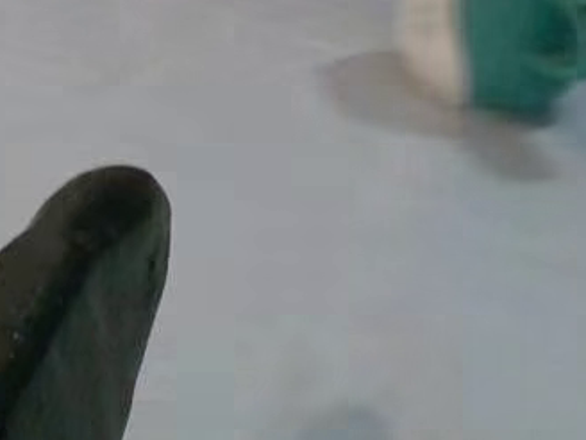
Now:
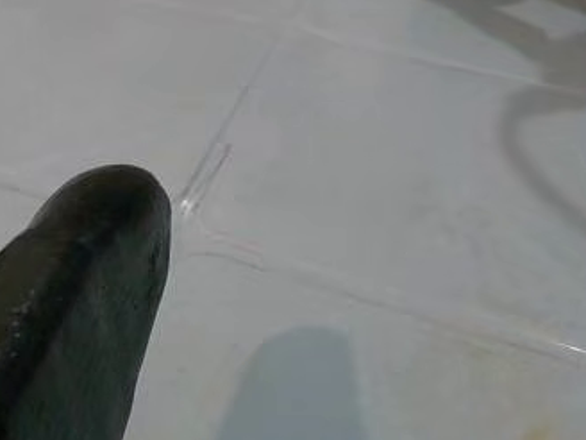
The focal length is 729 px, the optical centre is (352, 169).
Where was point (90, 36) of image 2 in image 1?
hidden
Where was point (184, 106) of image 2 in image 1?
[246, 285]
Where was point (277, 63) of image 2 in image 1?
[345, 229]
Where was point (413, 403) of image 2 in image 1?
out of view
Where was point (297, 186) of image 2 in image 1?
[376, 412]
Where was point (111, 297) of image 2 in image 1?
on the gripper
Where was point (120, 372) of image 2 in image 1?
on the gripper
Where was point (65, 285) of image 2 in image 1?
on the gripper
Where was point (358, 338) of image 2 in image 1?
out of view
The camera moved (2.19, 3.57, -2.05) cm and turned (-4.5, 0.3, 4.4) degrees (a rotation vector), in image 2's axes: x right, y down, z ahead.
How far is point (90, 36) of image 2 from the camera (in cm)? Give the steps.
In image 1: hidden, so can't triangulate
Estimated depth ~ 24.6 cm
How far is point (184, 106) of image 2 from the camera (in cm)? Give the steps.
In image 1: (246, 285)
Lens distortion: small
Without the rotation = (246, 285) rotated by (4.5, -0.3, -4.4) degrees = (250, 235)
Parallax in y = 235 - 106 = 129 px
Pixels from centre = 235 - 169 = 66 px
Depth = (focal length * move down - pixels from centre * move ahead) / parallax = (729 * 3.57 - 66 * (-2.05)) / 129 = (2602.53 - (-135.3)) / 129 = 2737.83 / 129 = 21.2 cm
